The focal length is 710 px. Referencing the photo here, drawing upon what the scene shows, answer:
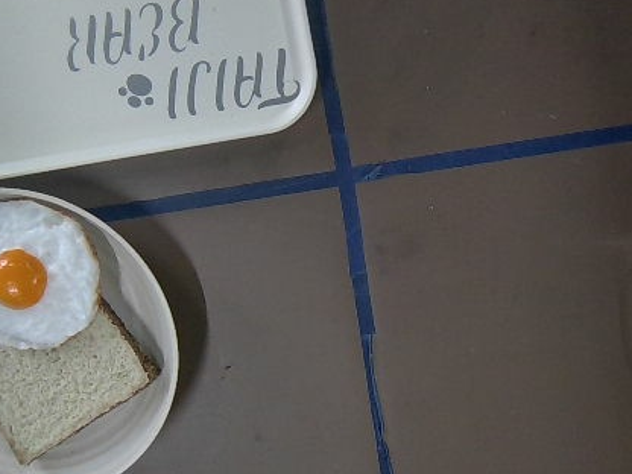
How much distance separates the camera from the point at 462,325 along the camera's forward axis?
17.59 inches

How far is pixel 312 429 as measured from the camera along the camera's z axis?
46.4 centimetres

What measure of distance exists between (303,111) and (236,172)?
2.25 inches

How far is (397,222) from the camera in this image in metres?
0.440

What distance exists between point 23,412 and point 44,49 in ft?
0.735

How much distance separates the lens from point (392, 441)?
0.461 meters

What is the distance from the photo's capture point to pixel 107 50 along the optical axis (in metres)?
0.436

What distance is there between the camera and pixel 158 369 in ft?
1.482

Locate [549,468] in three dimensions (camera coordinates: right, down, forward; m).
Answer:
(0.156, 0.155, 0.457)

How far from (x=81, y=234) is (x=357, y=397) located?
199 mm

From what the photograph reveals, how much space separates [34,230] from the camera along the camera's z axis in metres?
0.431

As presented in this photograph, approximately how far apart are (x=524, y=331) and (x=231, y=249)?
0.195 m

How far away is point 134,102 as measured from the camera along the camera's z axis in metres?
0.439

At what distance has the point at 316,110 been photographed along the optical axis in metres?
0.434

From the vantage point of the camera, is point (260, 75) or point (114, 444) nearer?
point (260, 75)

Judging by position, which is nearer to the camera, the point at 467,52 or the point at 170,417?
the point at 467,52

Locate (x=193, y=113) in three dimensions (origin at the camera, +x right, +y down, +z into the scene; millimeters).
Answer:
(-73, -74, 438)

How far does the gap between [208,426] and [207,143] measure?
0.607 ft

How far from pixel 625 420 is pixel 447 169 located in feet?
0.673

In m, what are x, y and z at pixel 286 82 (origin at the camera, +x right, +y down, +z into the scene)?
(-0.017, -0.092, 0.431)

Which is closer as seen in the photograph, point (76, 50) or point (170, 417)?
point (76, 50)
